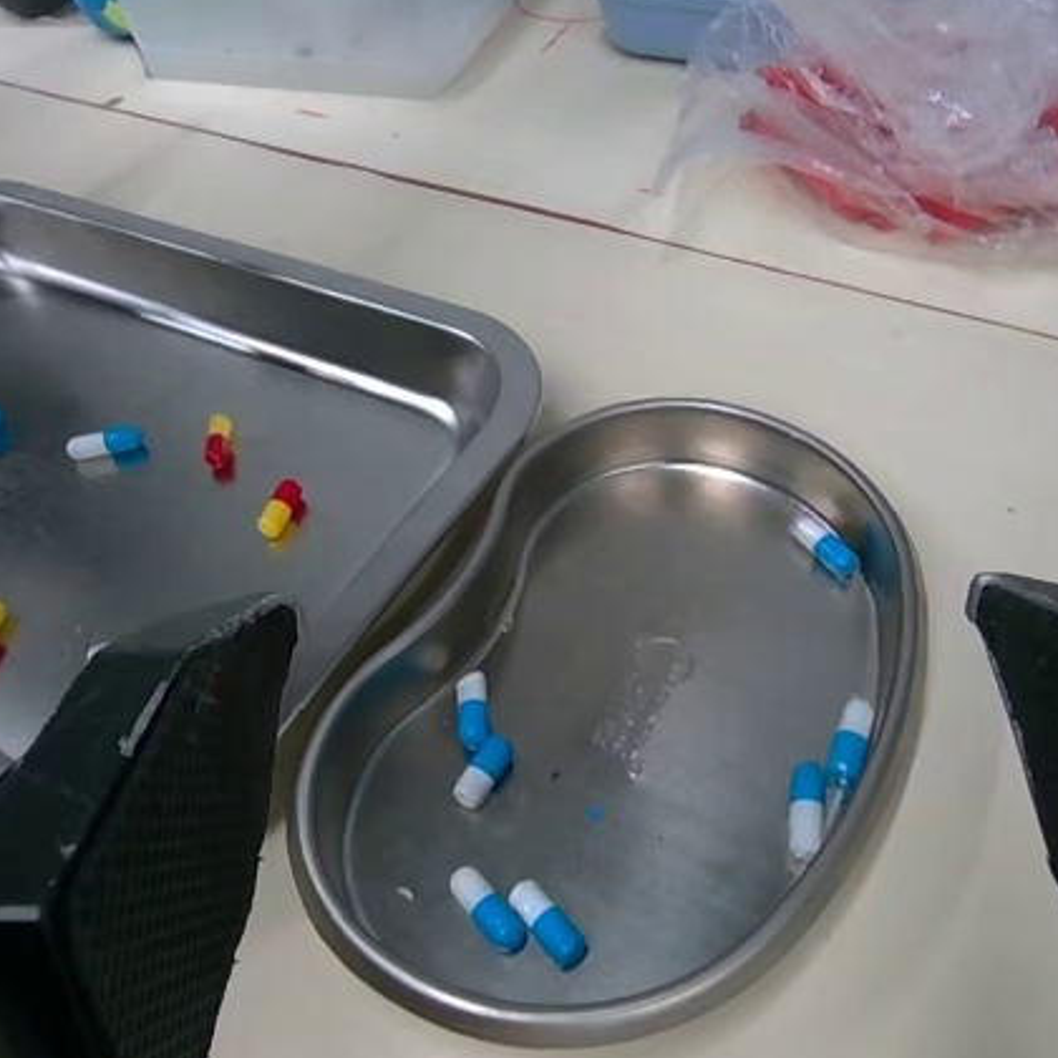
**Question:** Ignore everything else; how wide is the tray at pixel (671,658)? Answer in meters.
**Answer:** approx. 0.111 meters

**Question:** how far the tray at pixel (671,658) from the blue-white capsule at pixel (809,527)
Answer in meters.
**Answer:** approx. 0.054 meters

